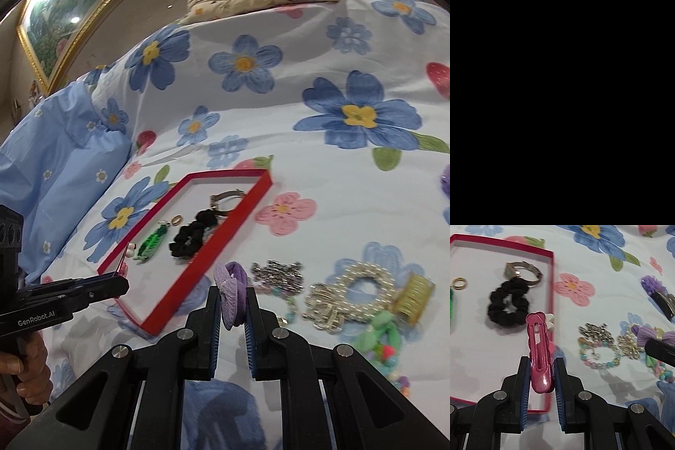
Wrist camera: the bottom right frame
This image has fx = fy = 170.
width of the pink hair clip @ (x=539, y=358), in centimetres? I'd say 1.4 cm.
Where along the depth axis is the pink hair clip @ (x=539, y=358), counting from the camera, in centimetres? Estimated at 11.8 cm.
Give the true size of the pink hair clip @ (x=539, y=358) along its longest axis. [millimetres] About 58 mm, I think.
